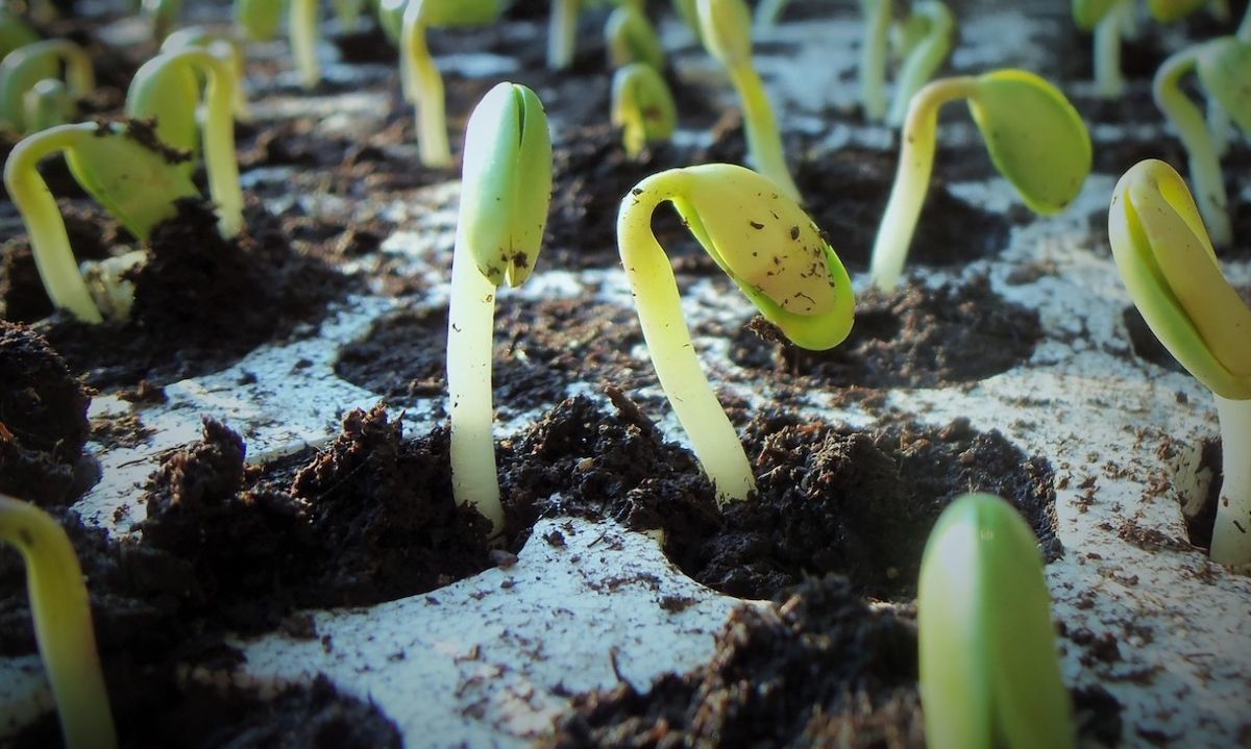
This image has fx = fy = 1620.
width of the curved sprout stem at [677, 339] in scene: 0.5 centimeters
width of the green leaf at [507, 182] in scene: 0.9 centimeters
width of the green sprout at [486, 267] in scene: 0.8 centimeters
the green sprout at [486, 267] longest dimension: 4.5 centimeters
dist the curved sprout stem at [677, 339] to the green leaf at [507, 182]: 3.4 centimeters
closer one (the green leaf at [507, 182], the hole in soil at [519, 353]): The green leaf
